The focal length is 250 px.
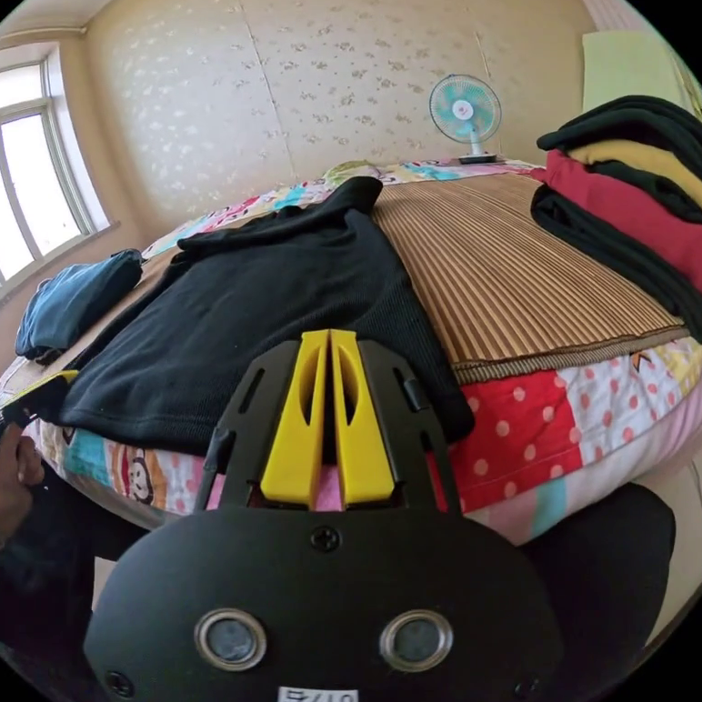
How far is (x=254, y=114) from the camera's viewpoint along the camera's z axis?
3.311 ft

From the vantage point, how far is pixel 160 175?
116.0 centimetres

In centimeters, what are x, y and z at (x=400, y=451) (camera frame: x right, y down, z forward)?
(1.5, 2.9, 7.0)

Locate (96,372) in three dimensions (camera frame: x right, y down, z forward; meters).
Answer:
(-0.281, 0.028, 0.194)

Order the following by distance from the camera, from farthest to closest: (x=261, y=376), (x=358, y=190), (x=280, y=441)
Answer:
(x=358, y=190), (x=261, y=376), (x=280, y=441)

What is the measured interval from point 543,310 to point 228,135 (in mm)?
1779

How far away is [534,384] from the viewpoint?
124mm

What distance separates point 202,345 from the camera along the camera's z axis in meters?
0.198

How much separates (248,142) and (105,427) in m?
1.682

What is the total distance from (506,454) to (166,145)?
2.079 meters

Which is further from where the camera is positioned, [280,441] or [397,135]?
[397,135]

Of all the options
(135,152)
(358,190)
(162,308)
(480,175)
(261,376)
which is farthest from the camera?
(135,152)

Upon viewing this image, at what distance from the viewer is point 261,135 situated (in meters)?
1.110

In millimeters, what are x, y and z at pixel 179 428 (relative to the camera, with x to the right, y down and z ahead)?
(-105, 50, 133)

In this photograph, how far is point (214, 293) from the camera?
0.283 metres

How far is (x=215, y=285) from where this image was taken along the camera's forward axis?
0.300 m

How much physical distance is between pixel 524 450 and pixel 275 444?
0.376 ft

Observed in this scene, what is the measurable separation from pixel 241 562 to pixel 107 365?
0.294 metres

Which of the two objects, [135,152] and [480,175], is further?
[135,152]

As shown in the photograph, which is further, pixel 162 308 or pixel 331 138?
pixel 331 138

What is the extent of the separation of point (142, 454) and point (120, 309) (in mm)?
461

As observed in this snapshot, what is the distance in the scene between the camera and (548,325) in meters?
0.156

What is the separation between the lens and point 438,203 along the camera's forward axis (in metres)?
0.461
